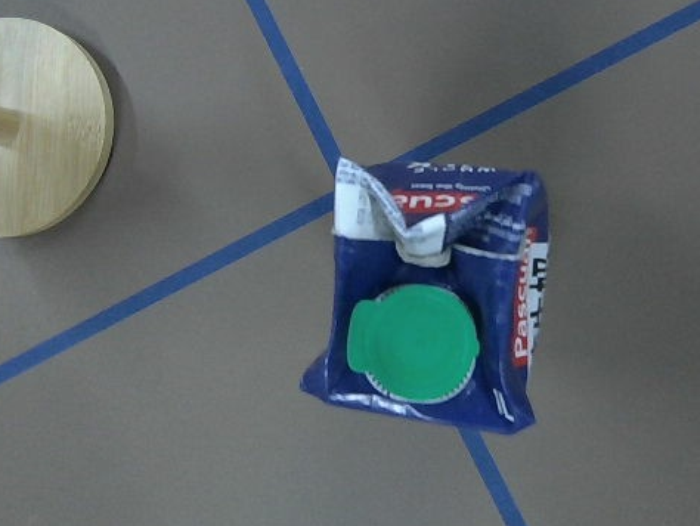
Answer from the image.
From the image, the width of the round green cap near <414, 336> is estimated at 3.5 centimetres.
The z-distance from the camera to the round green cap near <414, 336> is 18.6 centimetres.
